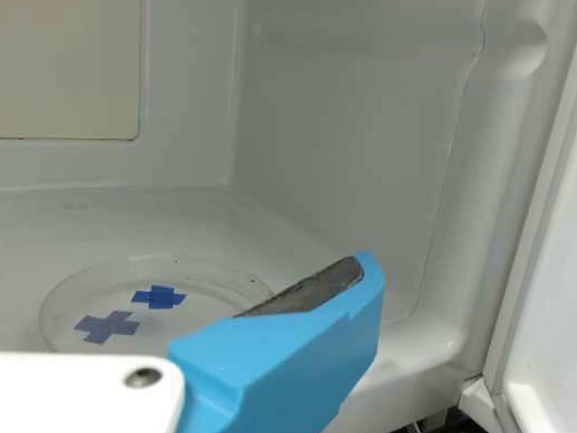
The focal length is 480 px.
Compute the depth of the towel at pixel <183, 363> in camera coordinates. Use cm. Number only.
towel not visible
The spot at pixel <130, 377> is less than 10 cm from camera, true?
yep
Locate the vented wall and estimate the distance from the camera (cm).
no vented wall in view
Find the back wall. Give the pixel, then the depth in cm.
<189, 82>, 39.5 cm
